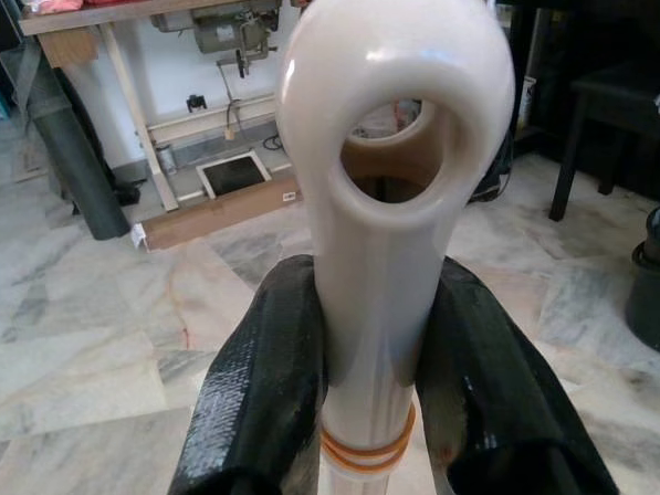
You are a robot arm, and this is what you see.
Prompt: Which of the spot at (14, 439) and the spot at (139, 235) is at the front, depth-wise? Answer in a sentence.
Response: It looks like the spot at (14, 439) is nearer.

Prompt: What is the distance between the camera and the broom handle at (389, 256)? (Unit: m) Answer in a sentence.
Response: The camera is 0.06 meters from the broom handle at (389, 256).

Prompt: How long would a straight line from the spot at (14, 439) to the broom handle at (389, 256) be? (Unit: m) Tell me briefly.
Response: ~1.22 meters

